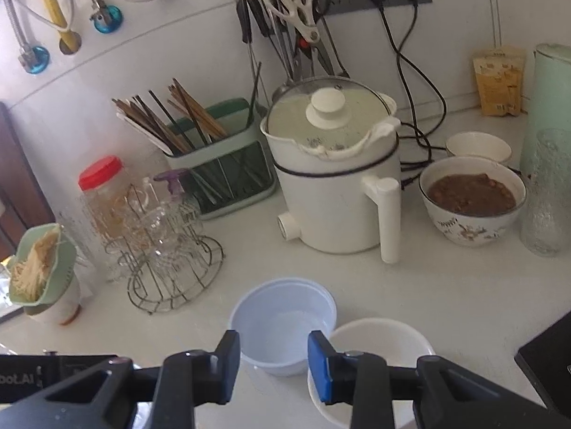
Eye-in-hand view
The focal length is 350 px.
The green strainer would end up on which side, right or left, if the picture were turned through 360°?
left
Between saying the green strainer is on the photo's right and saying it is on the photo's left, which is accurate, the second or the first?
the second
Is the white bowl at column 466, row 230 closer to the right or left edge of the photo?
right
